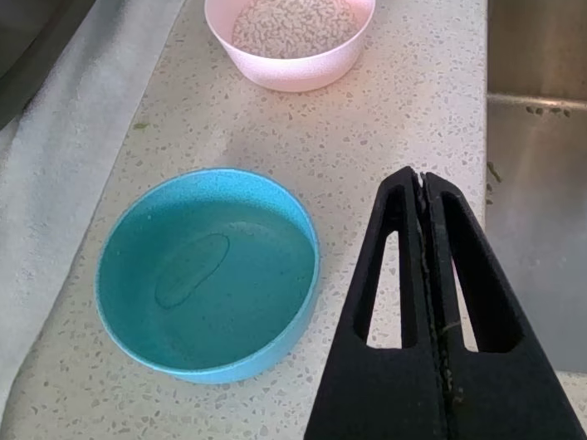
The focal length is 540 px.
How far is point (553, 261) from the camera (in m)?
0.457
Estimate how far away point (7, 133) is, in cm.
37.5
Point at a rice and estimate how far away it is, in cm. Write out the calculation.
Position in the image: (295, 23)
Endpoints: (236, 19), (355, 19)
Apparent size = 355 - 236 = 119 px
Actual size ~ 9.8 cm
Depth = focal length * actual size / apparent size = 540 * 9.8 / 119 = 44.5 cm
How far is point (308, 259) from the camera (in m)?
0.327
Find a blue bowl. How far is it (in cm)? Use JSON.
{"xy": [206, 278], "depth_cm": 32.8}
